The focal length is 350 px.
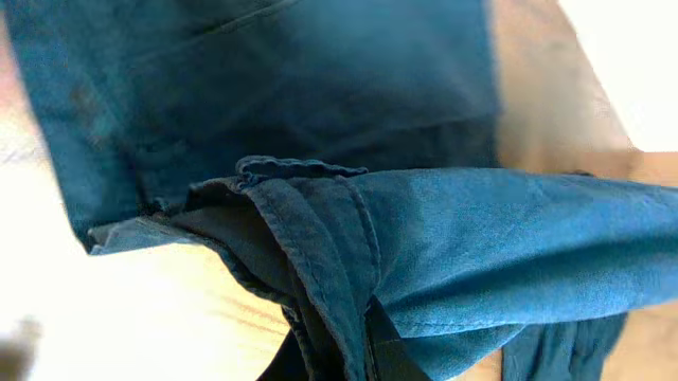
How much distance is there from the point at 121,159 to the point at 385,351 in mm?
245

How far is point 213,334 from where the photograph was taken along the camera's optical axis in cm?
28.8

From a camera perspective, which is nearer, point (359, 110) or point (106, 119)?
point (106, 119)

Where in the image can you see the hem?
(317, 243)

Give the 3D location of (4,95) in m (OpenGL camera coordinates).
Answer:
(-0.199, 0.057, -0.202)

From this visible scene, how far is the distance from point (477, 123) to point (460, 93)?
0.053 meters

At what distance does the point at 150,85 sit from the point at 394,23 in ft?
0.830

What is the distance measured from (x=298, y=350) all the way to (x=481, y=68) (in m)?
0.485

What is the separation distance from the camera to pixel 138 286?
0.252m

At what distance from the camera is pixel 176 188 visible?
254 millimetres

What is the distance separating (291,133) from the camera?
1.031 ft

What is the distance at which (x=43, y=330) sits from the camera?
223 mm

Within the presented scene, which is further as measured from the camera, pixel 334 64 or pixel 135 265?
pixel 334 64

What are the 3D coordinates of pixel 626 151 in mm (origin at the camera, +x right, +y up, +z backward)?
(691, 96, -823)

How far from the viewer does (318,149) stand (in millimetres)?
329

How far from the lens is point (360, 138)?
35.4 centimetres

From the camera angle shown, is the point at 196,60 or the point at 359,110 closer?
the point at 196,60

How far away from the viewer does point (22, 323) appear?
21.7 cm
